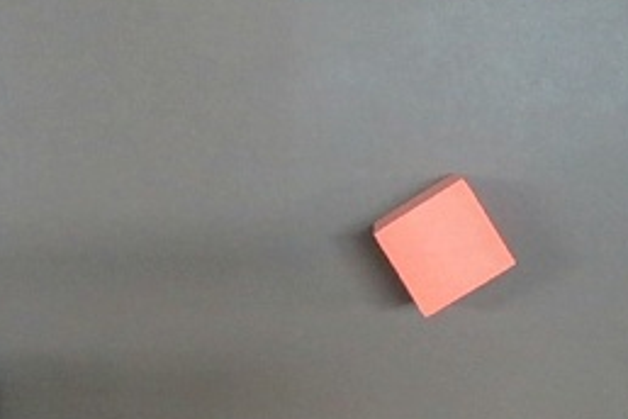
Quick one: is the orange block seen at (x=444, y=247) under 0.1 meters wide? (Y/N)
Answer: Y
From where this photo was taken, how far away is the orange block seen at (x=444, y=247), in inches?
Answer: 21.7 inches
